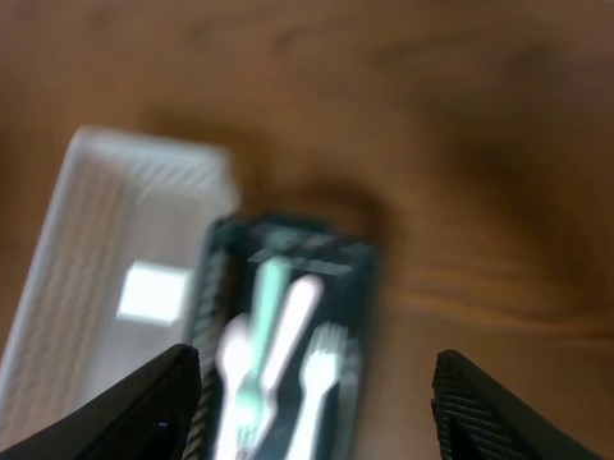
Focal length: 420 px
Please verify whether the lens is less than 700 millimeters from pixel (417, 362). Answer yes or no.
Yes
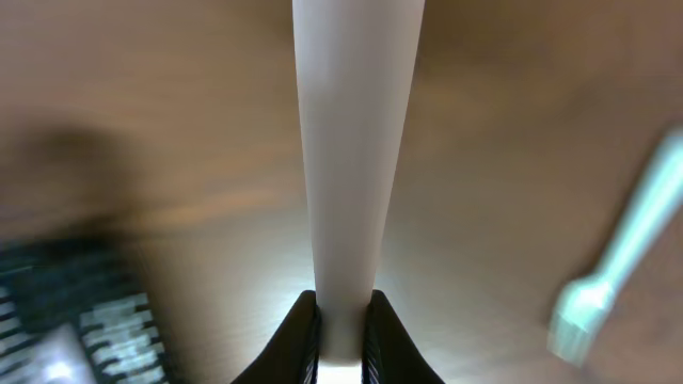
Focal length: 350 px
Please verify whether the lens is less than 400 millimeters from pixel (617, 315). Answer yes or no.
Yes
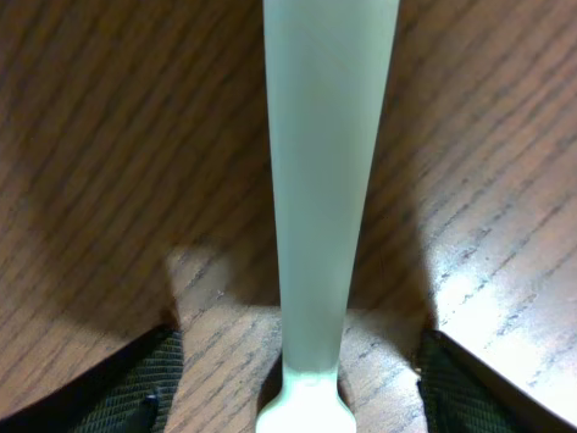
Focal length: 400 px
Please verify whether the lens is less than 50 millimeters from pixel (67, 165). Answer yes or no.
No
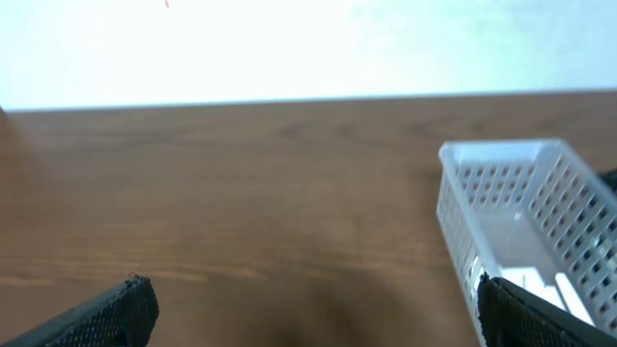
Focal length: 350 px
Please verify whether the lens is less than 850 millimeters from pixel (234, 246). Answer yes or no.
Yes
